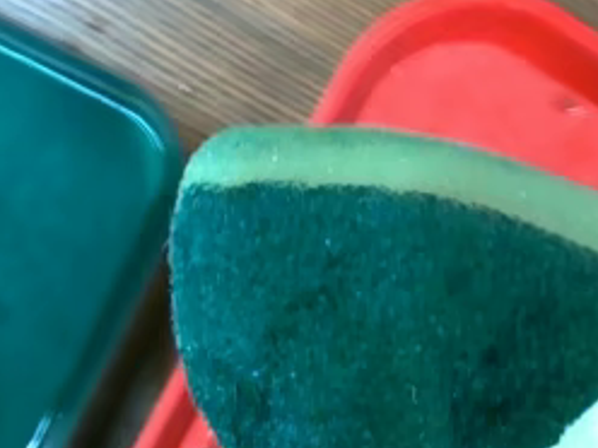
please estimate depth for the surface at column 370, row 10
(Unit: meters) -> 0.239 m
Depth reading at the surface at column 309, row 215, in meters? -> 0.088 m
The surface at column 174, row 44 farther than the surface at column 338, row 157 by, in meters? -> 0.146 m
